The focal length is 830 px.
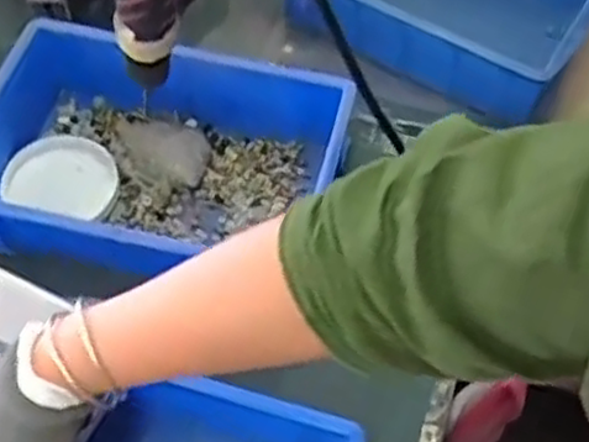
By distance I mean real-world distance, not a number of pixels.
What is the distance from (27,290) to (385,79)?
39.5cm

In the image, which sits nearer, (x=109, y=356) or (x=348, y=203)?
(x=348, y=203)

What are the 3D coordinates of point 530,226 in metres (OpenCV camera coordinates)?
(0.086, 0.002, 0.301)

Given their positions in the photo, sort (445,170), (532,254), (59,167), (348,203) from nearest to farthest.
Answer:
(532,254), (445,170), (348,203), (59,167)

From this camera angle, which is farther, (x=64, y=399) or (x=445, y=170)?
(x=64, y=399)

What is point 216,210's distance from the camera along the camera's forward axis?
74.9 cm

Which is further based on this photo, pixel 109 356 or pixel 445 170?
pixel 109 356

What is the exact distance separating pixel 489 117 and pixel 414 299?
1.623 ft

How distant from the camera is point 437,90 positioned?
31.85 inches

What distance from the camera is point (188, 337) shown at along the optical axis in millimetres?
431

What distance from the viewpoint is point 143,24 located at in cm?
53.1

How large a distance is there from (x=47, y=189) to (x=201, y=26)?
0.803 feet

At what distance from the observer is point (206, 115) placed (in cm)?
78.9

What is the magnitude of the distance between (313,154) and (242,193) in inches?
3.11

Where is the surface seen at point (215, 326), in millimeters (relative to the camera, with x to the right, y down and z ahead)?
(-40, 54, 428)

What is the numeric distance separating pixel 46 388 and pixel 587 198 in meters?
0.297

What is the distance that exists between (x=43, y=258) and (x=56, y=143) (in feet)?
0.335

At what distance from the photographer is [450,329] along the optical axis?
35.4 centimetres

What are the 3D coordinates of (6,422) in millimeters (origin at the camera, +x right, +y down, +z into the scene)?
(-151, 106, 448)

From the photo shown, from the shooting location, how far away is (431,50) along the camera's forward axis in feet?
2.507

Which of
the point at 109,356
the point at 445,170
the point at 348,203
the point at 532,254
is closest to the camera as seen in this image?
the point at 532,254

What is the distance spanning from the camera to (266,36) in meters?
0.979

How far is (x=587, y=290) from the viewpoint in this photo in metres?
0.289
